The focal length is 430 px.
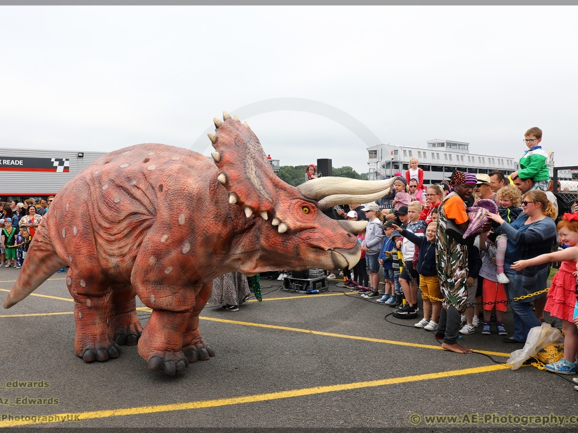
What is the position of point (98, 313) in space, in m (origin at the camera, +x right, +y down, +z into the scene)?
(-1.92, 0.98, 4.29)

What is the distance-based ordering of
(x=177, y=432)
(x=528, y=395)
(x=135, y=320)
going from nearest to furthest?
1. (x=177, y=432)
2. (x=528, y=395)
3. (x=135, y=320)

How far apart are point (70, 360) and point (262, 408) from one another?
7.38ft

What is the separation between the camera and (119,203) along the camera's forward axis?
12.6 ft

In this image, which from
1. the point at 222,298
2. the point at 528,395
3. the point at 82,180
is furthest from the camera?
the point at 222,298

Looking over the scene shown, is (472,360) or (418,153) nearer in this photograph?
(472,360)

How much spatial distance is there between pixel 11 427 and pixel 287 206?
251 cm

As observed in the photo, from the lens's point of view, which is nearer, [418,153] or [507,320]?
[507,320]

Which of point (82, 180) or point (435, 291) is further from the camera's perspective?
point (435, 291)

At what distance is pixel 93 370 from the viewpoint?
4.05 metres

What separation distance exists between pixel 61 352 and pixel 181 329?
5.81 feet

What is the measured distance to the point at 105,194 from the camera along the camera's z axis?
392cm

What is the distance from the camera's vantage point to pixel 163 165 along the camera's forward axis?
3849 mm

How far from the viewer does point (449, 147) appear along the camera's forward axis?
40.8 feet

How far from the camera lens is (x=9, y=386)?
3.69m

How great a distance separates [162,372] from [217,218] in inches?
58.0

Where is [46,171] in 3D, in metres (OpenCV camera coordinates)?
(-12.10, -2.27, 21.30)

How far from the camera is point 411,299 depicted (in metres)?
5.89

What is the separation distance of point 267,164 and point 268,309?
351 centimetres

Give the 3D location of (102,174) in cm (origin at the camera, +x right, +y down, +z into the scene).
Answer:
(-178, -40, 407)

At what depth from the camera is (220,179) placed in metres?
3.15

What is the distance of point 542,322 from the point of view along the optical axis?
4.98 meters

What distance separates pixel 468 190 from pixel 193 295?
3.04 m
